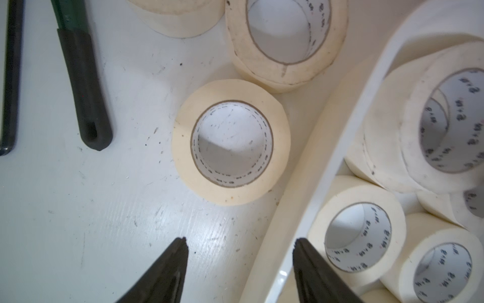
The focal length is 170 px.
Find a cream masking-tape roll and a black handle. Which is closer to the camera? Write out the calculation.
Cream masking-tape roll: pixel (231, 143), depth ≈ 20.0 cm
Black handle: pixel (76, 43), depth ≈ 15.7 cm
Depths: 15.7 < 20.0
Answer: black handle
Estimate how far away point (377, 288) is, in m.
0.24
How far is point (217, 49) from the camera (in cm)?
18.4
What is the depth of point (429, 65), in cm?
13.3
